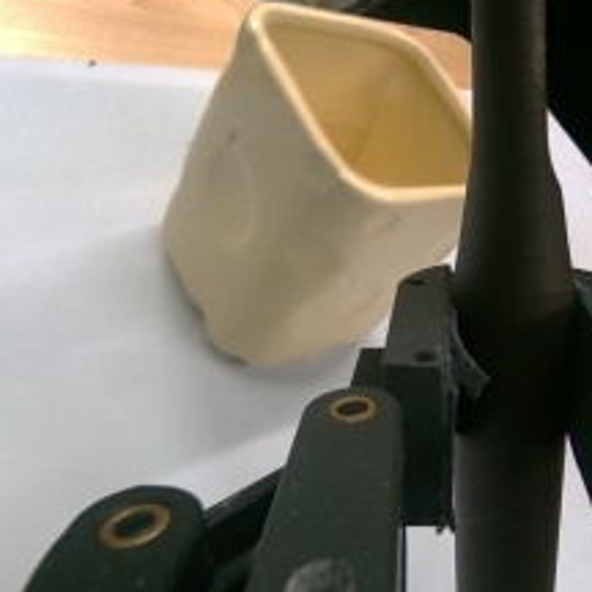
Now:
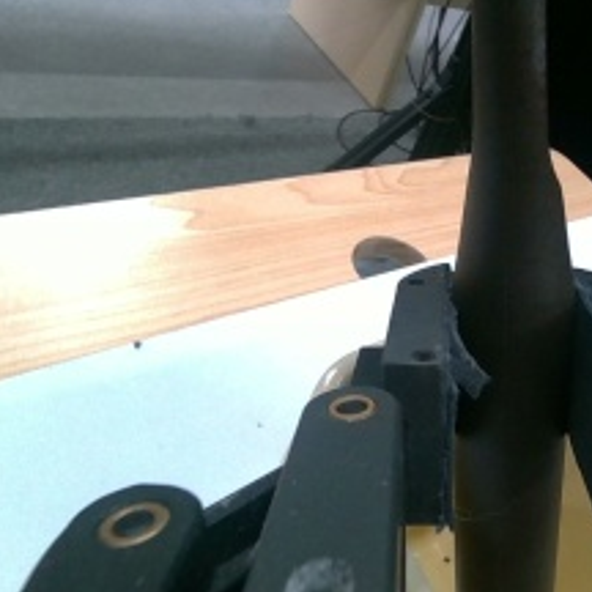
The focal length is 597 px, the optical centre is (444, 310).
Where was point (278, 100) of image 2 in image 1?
out of view
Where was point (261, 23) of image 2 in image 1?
out of view
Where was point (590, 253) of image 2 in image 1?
hidden
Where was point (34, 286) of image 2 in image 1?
out of view
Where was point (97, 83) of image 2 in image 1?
out of view
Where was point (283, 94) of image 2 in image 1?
out of view
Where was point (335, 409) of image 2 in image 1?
on the gripper
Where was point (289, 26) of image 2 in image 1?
out of view
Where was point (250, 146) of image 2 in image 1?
hidden
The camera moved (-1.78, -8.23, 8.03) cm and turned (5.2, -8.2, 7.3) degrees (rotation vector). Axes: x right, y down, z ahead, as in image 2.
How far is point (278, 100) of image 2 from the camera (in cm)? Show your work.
In image 1: out of view, so can't triangulate
Depth: about 166.1 cm
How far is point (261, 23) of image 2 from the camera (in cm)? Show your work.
In image 1: out of view, so can't triangulate
Depth: about 190.6 cm
